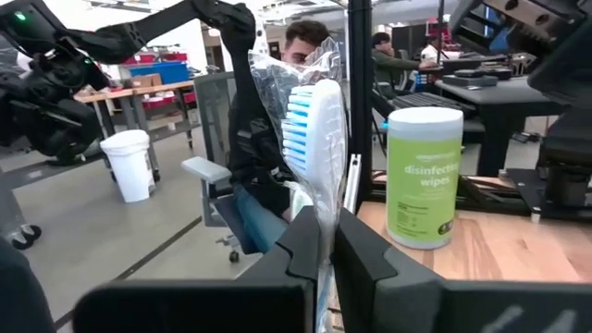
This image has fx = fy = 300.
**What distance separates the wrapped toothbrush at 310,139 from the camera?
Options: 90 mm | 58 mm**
90 mm

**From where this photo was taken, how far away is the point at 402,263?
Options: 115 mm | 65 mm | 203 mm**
65 mm

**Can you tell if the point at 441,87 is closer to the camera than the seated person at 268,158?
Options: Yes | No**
No

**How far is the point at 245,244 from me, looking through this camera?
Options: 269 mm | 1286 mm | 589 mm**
1286 mm

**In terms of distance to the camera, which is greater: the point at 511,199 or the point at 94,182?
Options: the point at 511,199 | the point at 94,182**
the point at 94,182

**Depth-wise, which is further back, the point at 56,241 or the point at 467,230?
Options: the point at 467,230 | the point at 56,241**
the point at 56,241

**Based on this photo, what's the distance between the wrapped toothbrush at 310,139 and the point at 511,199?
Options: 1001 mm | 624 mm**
624 mm

